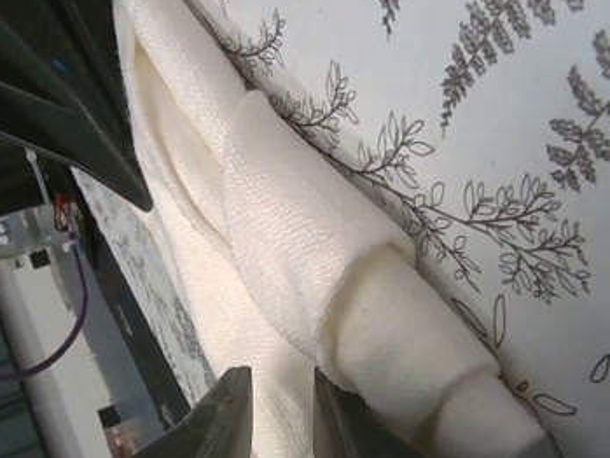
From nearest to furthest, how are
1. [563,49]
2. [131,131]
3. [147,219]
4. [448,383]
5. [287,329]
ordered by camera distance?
[563,49], [448,383], [287,329], [131,131], [147,219]

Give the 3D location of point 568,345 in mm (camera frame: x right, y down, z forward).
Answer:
(36, 16, 94)

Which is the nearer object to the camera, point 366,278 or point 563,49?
point 563,49

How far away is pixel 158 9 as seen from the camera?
175 mm

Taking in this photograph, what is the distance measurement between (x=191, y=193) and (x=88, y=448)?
2490 mm

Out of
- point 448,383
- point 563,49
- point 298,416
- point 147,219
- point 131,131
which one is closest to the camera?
point 563,49

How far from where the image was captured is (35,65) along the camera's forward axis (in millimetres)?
208

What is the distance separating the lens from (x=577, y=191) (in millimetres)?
85

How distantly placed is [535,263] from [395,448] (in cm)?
3.2

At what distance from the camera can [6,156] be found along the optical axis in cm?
53.4

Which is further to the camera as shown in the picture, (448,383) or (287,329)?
(287,329)

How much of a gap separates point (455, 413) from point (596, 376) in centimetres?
2.4

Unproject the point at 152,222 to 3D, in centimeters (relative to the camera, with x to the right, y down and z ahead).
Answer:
(-5.1, -0.2, 22.8)

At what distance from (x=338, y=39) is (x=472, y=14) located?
35 millimetres

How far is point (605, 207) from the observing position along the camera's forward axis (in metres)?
0.082

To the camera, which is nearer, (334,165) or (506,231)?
(506,231)

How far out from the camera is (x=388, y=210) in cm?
12.5

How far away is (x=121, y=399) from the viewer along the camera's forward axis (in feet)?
2.525

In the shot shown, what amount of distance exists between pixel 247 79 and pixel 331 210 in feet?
0.187

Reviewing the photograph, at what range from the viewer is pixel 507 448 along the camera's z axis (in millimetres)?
101

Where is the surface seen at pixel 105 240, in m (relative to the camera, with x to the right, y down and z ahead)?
(-0.135, 0.008, 0.464)

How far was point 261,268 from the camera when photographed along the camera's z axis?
0.423ft
